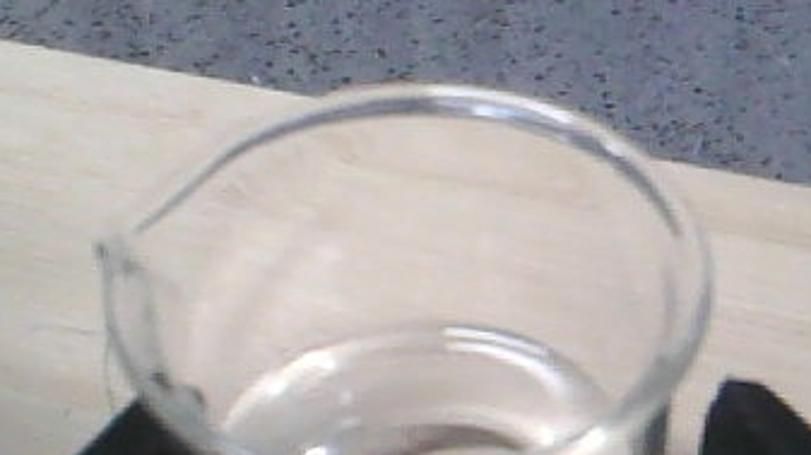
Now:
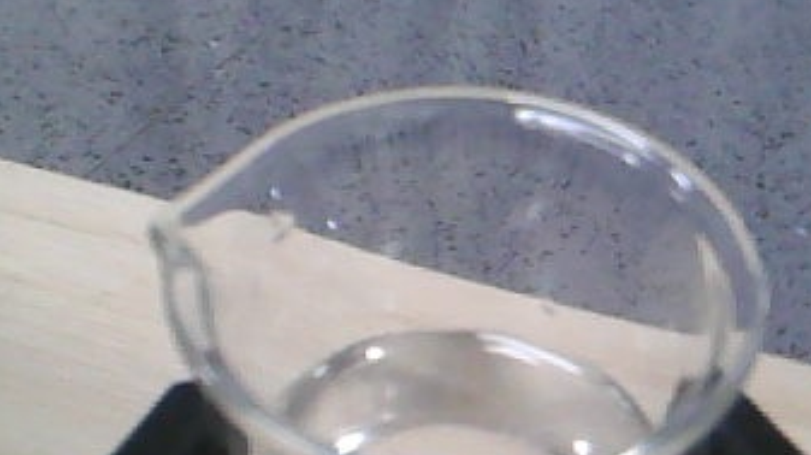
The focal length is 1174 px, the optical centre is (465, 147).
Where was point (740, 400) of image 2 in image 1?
on the gripper
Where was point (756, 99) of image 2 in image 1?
out of view
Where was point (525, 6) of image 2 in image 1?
out of view
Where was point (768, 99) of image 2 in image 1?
out of view
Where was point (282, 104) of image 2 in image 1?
out of view
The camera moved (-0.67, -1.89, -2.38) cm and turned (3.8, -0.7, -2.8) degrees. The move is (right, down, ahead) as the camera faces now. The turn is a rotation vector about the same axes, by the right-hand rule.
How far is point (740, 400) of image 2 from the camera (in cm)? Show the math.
Same point in image 1: it moves with the camera, so can't triangulate
Estimated depth ≈ 11.3 cm
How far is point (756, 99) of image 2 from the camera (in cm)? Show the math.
Same point in image 1: out of view, so can't triangulate
Estimated depth ≈ 35.1 cm
